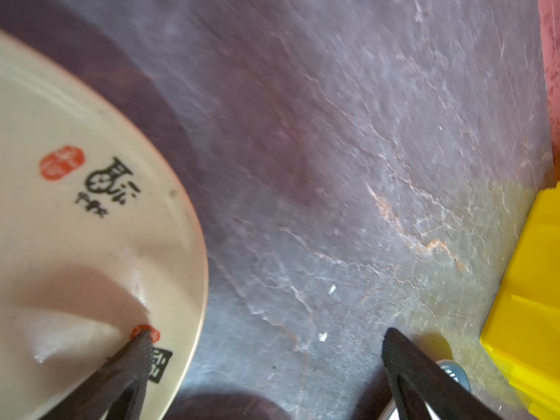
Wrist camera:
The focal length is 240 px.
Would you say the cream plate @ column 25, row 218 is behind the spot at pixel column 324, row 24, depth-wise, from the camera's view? nope
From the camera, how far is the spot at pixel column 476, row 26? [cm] 20.6 cm
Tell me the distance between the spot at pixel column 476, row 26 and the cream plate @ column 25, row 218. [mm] 316 mm
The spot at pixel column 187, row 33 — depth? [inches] 3.6 in
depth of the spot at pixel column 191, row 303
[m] 0.097 m
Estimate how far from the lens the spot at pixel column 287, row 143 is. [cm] 12.3 cm
